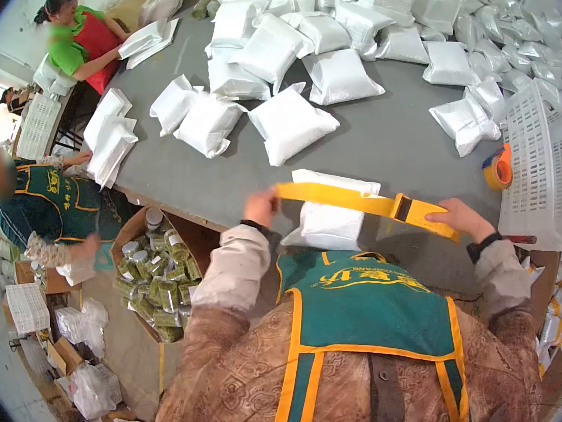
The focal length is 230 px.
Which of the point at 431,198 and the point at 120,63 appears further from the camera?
the point at 120,63

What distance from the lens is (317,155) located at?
0.609m

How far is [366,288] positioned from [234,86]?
60.2 cm

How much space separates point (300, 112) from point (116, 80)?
3.568 ft

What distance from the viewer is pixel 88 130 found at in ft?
2.666

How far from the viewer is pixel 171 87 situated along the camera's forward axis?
0.646 metres

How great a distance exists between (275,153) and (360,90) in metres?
0.300

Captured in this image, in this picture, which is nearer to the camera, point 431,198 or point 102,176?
point 431,198

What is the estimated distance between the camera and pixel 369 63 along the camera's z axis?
0.595m

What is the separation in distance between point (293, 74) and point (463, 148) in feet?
1.866

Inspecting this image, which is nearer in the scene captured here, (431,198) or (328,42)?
(328,42)

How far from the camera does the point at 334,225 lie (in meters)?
0.501

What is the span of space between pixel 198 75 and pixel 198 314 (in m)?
0.818

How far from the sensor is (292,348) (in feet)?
0.615

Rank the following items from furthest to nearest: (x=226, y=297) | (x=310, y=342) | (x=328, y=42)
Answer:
(x=328, y=42), (x=226, y=297), (x=310, y=342)

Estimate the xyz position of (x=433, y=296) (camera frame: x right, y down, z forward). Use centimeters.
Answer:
(20.6, 11.7, 24.1)

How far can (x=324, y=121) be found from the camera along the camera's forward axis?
0.553m

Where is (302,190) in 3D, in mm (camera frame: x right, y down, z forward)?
(52, -49, 538)

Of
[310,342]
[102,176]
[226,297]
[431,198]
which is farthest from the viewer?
[102,176]

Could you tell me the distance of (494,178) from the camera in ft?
1.550

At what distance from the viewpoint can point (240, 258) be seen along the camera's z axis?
0.404 m

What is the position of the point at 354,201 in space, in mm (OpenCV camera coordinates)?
(175, -24, 523)

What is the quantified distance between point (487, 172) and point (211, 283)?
0.810 m
